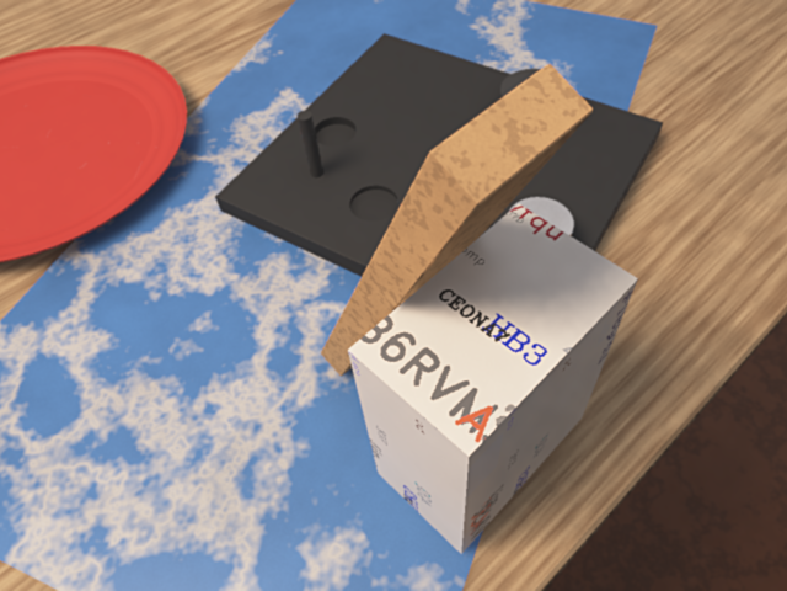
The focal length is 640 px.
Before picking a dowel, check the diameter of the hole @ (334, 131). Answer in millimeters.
29 millimetres
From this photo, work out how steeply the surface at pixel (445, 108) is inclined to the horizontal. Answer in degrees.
0 deg
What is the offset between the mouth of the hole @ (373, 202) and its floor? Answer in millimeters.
4 millimetres
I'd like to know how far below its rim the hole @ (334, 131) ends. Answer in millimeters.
6 millimetres
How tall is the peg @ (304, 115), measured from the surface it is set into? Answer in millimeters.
45 millimetres
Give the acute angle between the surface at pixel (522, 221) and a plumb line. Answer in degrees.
90 deg
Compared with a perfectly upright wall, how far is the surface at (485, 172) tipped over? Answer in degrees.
66 deg
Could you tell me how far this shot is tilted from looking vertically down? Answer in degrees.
36 deg
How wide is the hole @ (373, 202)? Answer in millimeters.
29 millimetres
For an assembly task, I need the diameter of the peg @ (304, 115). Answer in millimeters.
8 millimetres
